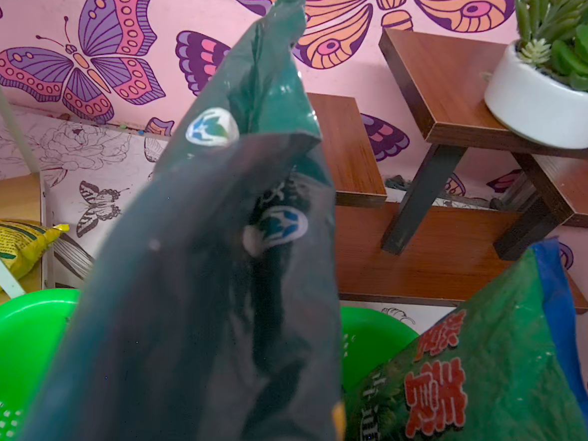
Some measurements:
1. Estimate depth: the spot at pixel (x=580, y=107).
It's 223 millimetres away.
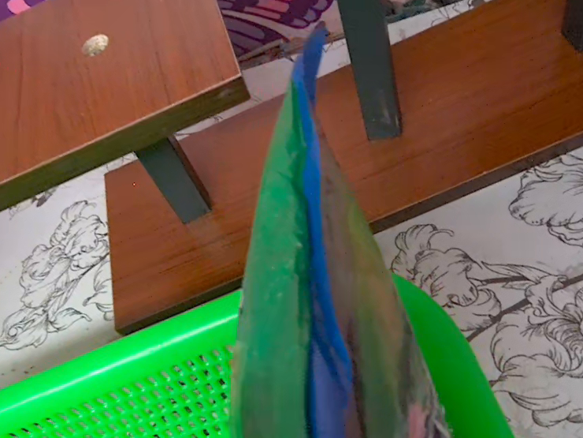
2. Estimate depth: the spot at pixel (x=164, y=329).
It's 274 millimetres away.
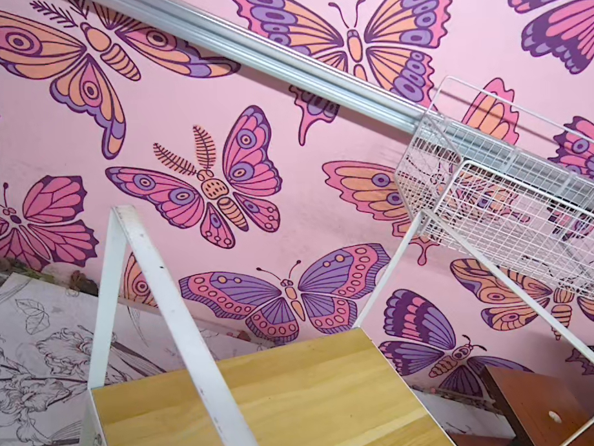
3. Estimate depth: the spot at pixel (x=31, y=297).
It's 608 millimetres away.
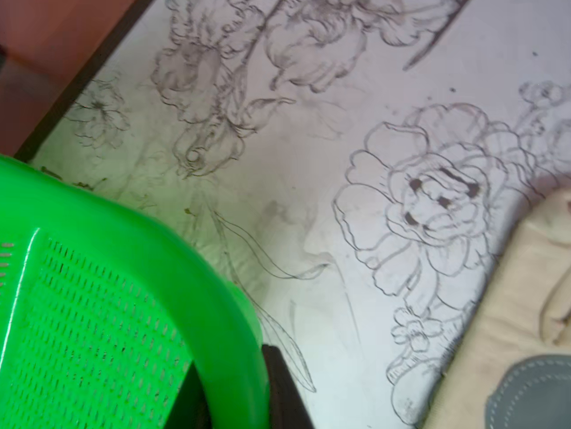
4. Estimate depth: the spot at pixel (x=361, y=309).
It's 192 millimetres away.
